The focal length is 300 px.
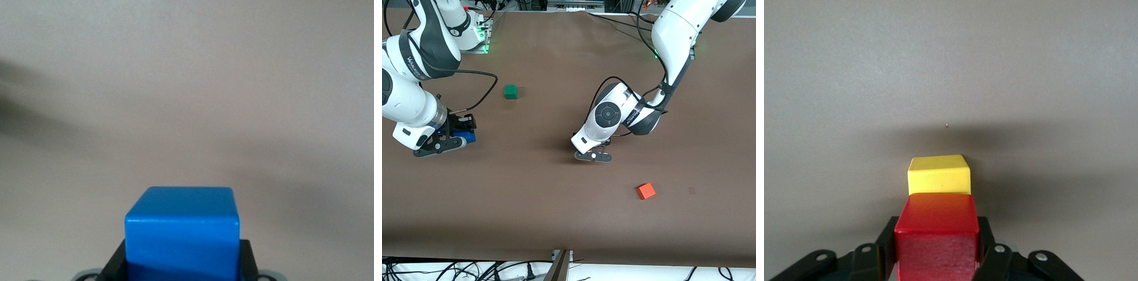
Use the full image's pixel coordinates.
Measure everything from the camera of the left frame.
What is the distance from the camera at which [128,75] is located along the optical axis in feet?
1.411

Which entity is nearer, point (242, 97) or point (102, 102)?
point (242, 97)

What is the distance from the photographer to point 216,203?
5.80 inches

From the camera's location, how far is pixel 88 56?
43.2 centimetres

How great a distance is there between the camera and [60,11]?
0.424 metres

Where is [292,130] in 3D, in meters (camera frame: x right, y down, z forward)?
(0.151, -0.014, 0.416)

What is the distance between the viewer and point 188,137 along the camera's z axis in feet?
1.435

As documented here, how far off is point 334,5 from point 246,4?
0.115 m

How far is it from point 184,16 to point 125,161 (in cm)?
22.4

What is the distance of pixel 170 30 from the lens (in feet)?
1.343

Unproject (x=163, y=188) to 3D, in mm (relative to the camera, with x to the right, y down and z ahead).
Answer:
(-14, 28, 178)

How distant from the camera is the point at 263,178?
0.433m

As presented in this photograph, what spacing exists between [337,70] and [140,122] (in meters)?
0.284

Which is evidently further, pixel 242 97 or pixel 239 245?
pixel 242 97

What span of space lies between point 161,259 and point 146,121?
1.057ft

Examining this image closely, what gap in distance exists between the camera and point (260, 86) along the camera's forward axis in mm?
410

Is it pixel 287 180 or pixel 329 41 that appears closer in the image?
pixel 329 41
